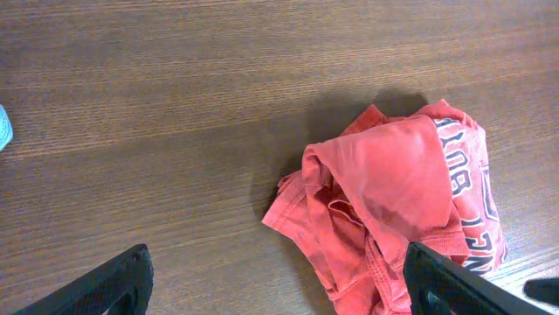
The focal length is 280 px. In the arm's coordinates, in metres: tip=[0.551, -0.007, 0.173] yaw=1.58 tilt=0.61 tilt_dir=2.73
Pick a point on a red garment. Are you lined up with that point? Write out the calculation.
Red garment: at (389, 189)
Where the gripper would land, going straight down: (226, 210)
Gap right in the picture: about 0.119 m
Gap up in the picture: about 0.021 m
Picture right, in the arm's axes = (cos(yaw), sin(yaw)) = (cos(1.58), sin(1.58)) = (-0.009, 1.000)
Picture up, in the arm's axes = (-sin(yaw), cos(yaw)) = (-1.000, -0.009)
Move = gap right * picture right + gap up * picture up = 0.119 * (-0.009, 1.000) + 0.021 * (-1.000, -0.009) = (-0.022, 0.119) m
Target = tip + move = (0.551, -0.007) + (-0.022, 0.119) = (0.529, 0.112) m
Length of the move = sqrt((-0.022)^2 + 0.119^2) = 0.121 m
Lined up (within 0.02 m)? 0.121 >= 0.02, so no
